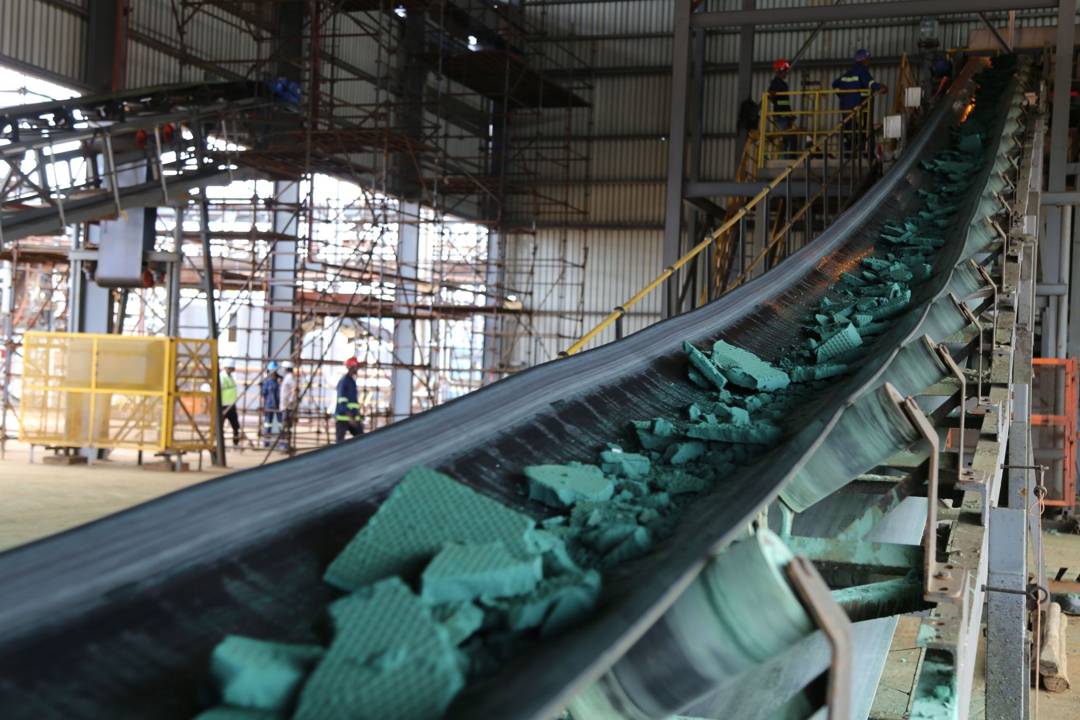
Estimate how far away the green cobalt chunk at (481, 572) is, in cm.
172.0
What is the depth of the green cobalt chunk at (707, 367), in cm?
353.3
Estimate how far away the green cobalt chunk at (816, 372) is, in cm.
360.9
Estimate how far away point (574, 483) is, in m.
2.39
